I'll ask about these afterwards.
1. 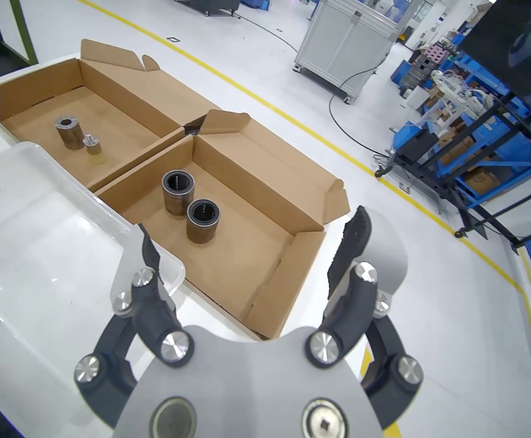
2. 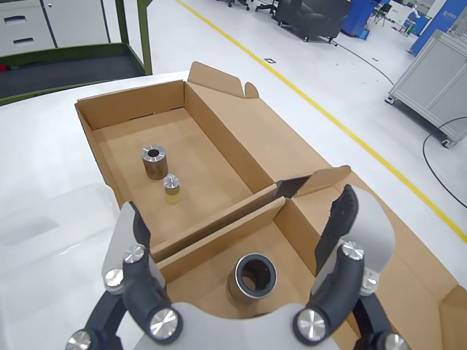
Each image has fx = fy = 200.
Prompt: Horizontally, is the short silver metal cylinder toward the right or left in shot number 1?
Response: Left

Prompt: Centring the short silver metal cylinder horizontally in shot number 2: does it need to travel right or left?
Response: Right

